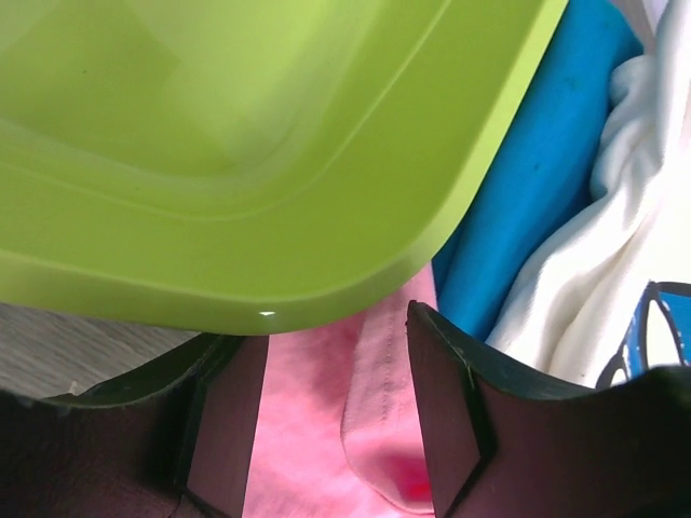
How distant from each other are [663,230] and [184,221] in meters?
0.162

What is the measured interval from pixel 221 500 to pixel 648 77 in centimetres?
19.2

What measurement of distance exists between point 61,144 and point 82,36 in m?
0.034

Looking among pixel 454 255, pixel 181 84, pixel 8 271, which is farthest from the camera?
pixel 454 255

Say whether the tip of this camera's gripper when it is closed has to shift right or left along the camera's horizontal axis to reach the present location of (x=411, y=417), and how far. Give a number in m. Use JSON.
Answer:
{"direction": "right", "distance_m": 0.029}

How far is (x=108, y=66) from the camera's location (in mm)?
134

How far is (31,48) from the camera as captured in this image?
0.124m

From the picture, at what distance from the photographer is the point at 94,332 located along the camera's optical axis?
0.470 feet

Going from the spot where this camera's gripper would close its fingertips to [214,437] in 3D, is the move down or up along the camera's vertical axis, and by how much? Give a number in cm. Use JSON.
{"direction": "down", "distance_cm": 1.9}

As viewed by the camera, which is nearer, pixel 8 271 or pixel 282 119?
pixel 8 271

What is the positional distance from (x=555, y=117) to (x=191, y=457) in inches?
6.31

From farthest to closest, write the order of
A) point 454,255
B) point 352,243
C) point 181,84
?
1. point 454,255
2. point 181,84
3. point 352,243

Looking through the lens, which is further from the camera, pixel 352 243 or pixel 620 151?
pixel 620 151

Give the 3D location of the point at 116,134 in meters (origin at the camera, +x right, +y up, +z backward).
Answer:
(-0.076, 0.042, -0.138)

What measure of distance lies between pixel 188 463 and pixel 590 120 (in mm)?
175

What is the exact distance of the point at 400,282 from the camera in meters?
0.107

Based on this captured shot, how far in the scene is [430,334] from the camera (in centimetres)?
11.4

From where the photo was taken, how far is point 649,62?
0.503 feet

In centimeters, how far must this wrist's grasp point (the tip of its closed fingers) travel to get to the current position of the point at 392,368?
3.3

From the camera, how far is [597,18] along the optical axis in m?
0.157

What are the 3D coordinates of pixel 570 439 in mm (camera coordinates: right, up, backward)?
(26, -21, -48)

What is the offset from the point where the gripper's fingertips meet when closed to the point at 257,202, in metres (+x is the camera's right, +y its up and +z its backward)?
(-0.030, 0.040, -0.008)

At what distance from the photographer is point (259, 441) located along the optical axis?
0.588ft

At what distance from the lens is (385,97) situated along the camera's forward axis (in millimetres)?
154

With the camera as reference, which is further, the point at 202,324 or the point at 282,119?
the point at 282,119

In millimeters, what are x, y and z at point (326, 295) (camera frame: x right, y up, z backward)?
(-5, -8, -96)

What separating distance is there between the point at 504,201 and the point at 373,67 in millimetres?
74
